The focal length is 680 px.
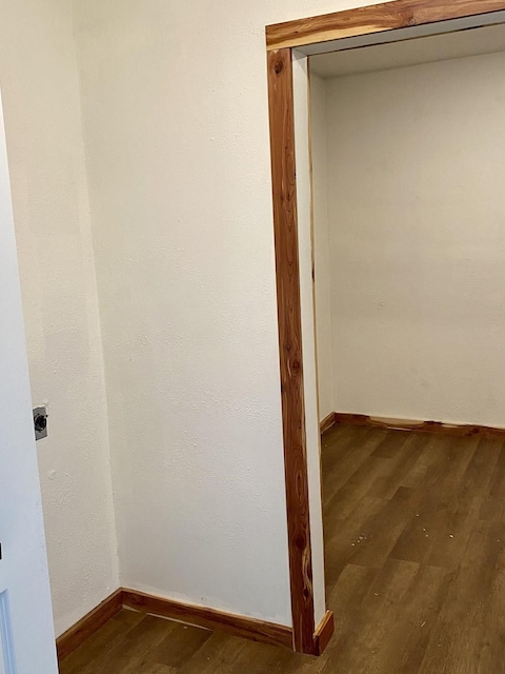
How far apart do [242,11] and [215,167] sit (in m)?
0.49

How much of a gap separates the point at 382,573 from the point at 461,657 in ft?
2.00

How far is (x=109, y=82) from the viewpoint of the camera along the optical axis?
242cm

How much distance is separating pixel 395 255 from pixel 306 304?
2.51 meters

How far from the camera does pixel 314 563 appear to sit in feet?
7.88

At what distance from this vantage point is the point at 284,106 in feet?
6.89

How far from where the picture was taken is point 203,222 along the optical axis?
2.33 meters

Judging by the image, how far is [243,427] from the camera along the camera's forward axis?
94.8 inches

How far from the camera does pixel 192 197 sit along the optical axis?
234 cm

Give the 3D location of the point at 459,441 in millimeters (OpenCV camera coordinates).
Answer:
(1361, 689, 4461)

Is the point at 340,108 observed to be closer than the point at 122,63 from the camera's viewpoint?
No

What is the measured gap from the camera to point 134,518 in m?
2.71

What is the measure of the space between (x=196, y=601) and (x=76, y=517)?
1.86ft

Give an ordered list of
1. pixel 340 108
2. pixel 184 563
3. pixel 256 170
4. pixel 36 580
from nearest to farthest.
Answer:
pixel 36 580 → pixel 256 170 → pixel 184 563 → pixel 340 108

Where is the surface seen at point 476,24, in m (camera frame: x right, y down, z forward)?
(0.63, -0.88, 1.90)

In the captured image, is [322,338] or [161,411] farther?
[322,338]

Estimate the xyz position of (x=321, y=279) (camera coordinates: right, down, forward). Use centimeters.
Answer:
(49, -40, 479)

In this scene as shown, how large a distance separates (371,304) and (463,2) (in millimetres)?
3027

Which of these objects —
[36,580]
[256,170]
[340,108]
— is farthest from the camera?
[340,108]

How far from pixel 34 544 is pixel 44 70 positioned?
161cm

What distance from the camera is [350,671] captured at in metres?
2.31

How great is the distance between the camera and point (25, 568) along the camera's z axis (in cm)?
143

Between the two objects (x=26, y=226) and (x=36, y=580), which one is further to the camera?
(x=26, y=226)
